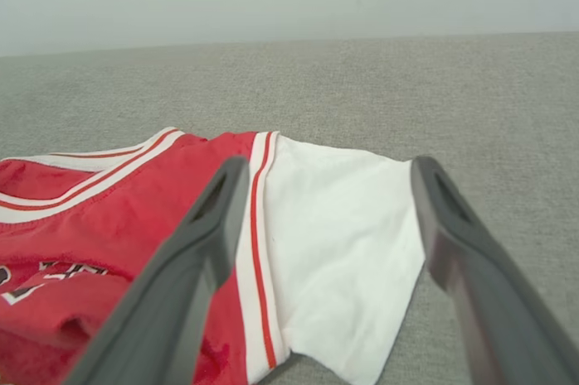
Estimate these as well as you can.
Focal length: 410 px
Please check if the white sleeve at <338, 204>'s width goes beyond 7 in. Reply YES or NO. NO.
